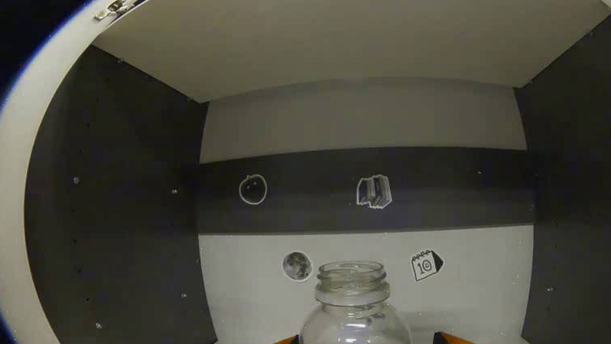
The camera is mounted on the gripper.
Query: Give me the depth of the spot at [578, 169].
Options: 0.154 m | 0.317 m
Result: 0.154 m
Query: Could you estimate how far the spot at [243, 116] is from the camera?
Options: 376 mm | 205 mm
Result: 376 mm
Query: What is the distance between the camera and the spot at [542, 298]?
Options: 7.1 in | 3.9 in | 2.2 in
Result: 7.1 in
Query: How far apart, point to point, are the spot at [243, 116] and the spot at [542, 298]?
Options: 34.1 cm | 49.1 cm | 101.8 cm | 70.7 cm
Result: 49.1 cm
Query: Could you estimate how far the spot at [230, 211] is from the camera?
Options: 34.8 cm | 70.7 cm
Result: 34.8 cm
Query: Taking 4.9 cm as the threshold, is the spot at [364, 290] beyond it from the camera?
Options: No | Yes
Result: Yes
